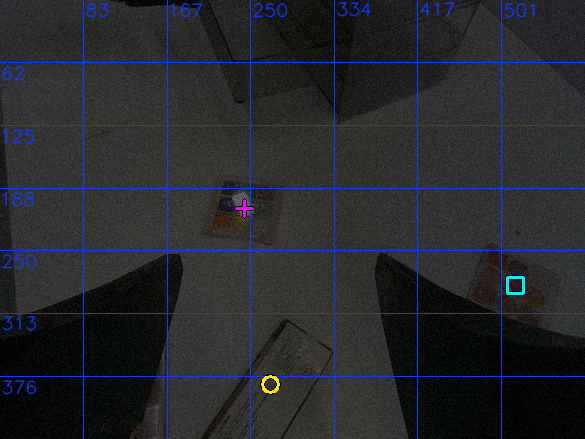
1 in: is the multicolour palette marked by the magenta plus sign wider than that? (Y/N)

Y

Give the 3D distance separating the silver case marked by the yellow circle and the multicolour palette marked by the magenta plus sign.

Straight line: 6.8 in.

